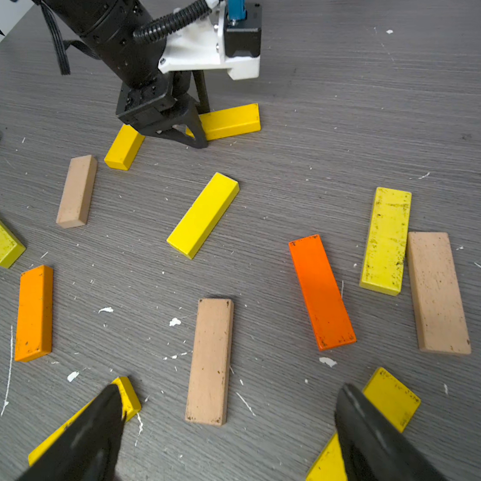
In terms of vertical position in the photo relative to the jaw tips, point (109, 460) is further down.
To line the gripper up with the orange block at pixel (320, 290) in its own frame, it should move 2.7 inches right and 2.4 inches down.
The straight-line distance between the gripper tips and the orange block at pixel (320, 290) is 6.3 inches.
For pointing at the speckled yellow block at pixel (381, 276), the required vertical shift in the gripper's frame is down.
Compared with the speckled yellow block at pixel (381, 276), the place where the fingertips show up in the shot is lower.
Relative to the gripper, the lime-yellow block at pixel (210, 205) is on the left.
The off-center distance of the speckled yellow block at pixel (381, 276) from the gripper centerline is 4.6 inches right.
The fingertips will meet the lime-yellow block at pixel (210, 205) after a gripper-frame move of 1.1 inches left, 1.0 inches down and 8.5 inches forward.
